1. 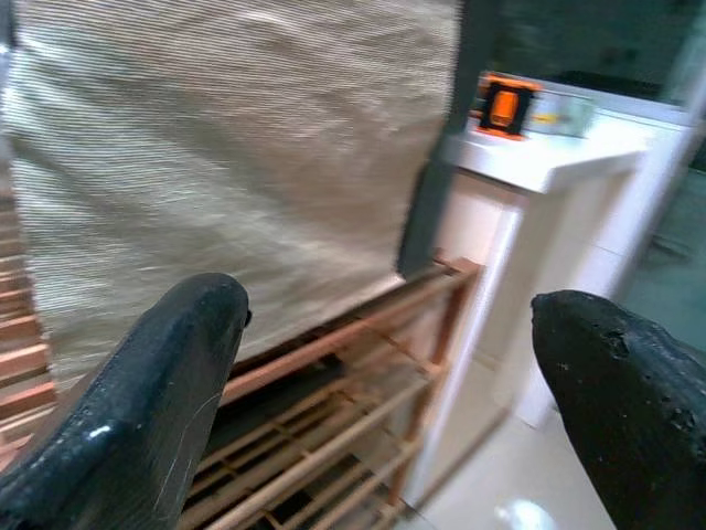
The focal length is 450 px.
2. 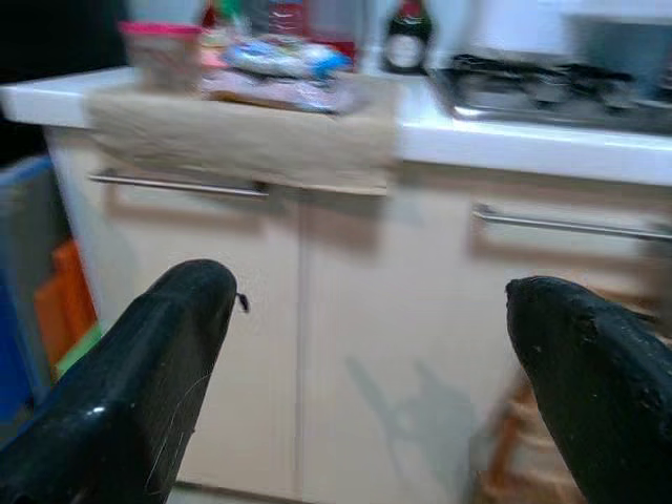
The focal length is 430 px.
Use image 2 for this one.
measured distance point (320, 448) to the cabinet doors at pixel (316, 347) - 21.9cm
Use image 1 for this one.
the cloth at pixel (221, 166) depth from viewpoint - 25.9cm
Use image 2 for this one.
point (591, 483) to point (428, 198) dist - 39.9cm
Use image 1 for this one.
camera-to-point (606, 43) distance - 95.1cm
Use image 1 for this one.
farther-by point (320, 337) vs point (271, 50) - 17.3cm
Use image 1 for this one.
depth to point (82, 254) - 22.9cm
